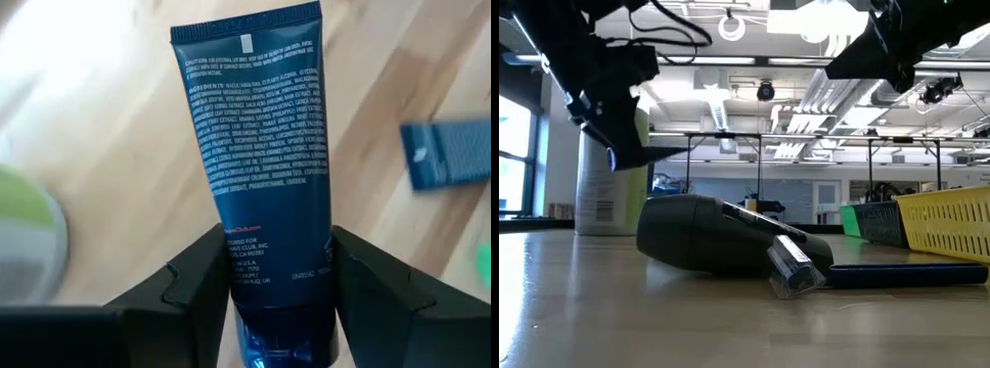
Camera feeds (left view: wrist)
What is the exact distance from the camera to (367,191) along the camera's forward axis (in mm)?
202

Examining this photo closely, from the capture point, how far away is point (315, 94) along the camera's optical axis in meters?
0.086

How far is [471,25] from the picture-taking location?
226mm

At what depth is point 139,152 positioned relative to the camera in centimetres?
22.8

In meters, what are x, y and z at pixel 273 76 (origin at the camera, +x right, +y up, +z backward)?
(0.007, 0.028, -0.086)

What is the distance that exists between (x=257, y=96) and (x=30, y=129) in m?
0.227

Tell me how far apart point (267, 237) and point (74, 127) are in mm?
208

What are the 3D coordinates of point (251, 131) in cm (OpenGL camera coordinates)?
(0.1, 1.4, -8.6)

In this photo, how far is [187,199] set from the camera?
21.4 centimetres

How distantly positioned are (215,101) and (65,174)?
0.603 ft

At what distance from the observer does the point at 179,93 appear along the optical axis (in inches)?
9.36

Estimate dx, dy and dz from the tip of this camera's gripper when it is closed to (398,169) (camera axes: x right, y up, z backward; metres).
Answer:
(0.084, 0.029, -0.094)

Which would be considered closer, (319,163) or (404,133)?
(319,163)

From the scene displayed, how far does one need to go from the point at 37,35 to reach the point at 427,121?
0.304 m

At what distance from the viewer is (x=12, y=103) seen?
25.2cm

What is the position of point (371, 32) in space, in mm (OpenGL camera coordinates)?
(89, 107, -234)

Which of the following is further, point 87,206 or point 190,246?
point 87,206

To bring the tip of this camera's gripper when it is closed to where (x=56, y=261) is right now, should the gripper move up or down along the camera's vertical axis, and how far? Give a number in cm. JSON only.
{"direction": "down", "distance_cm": 2.6}

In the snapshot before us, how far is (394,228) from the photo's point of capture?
7.63 inches

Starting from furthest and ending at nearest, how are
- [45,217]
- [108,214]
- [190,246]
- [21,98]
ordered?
[21,98], [108,214], [45,217], [190,246]

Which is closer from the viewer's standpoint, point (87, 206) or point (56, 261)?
point (56, 261)

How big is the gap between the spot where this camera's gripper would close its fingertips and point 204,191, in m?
0.112

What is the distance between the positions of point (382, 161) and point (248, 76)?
0.485 ft

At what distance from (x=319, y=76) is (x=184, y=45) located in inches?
1.45

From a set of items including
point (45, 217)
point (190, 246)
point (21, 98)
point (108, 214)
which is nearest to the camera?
point (190, 246)

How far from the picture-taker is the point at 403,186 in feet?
0.657

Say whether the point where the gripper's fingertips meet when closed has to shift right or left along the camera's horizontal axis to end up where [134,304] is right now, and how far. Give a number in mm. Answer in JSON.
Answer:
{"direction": "left", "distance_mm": 30}
